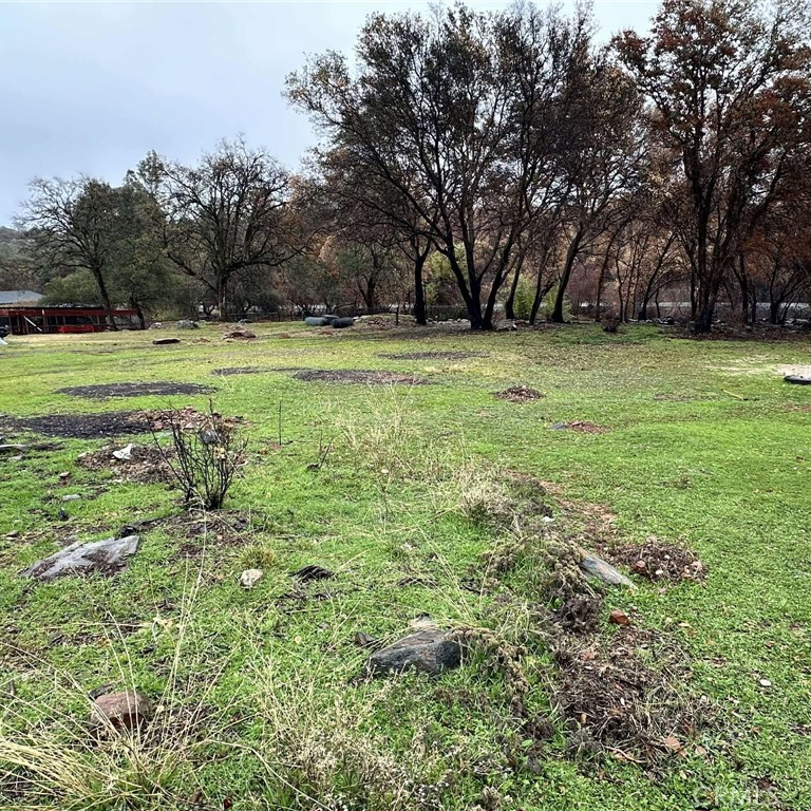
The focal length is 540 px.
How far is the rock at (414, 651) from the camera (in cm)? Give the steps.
Opposite edges: (368, 657), (462, 657)
True span ≈ 34.3 cm
Span in pixels = 462 - 368 = 94 px
Distance from the camera = focal length * true span / span in pixels = 540 * 34.3 / 94 = 197.0 cm
